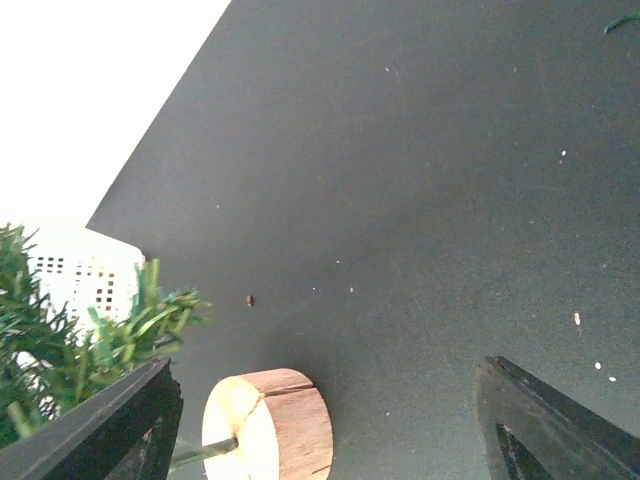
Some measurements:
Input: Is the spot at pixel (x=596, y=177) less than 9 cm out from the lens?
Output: no
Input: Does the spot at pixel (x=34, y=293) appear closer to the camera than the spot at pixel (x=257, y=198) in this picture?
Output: yes
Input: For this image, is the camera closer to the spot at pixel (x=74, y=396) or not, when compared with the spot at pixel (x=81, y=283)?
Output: yes
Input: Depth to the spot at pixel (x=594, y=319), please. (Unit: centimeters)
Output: around 17.3 cm
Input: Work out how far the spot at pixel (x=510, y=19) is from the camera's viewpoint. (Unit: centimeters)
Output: around 21.6 cm
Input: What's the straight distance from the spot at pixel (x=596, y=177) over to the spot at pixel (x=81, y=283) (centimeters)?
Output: around 55.0 cm
